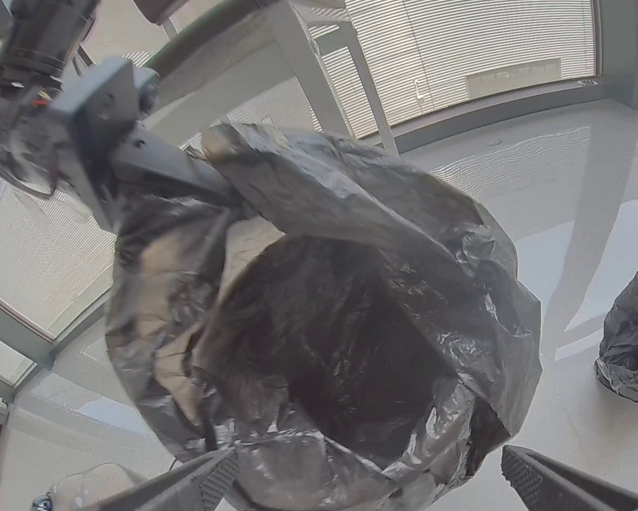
> How far into the scene is the point at (555, 120), counting from the camera in cm? Round it.
59
> From the camera's viewpoint, is the point at (452, 116) closer in than the point at (550, 173)? Reply YES or NO.
NO
> Is the point at (415, 100) at a shallower depth than the point at (556, 311)? Reply YES or NO.
NO
> Measure the point at (609, 397) to the point at (415, 100), straight line. Answer in cm. Round it.
85
> How far into the scene is the point at (167, 135), counting from the camera in cm? Round it.
32
> What's the 3D distance the point at (452, 116) to the point at (167, 135) in cm? Round it.
71
> Need depth of the point at (609, 397) from the camera. Answer in cm. Round it.
19
> How far apart are the point at (555, 120) and the point at (556, 311) in real space, point to point in cm? Round it.
65
